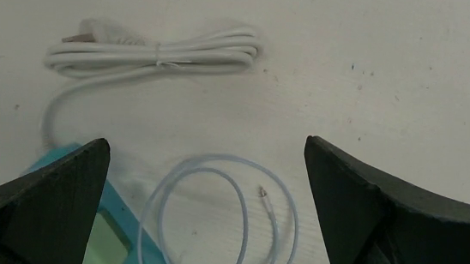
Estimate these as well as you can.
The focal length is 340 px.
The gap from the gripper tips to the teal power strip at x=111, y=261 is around 14 cm.
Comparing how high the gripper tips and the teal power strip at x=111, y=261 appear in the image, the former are higher.
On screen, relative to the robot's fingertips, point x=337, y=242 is lower.
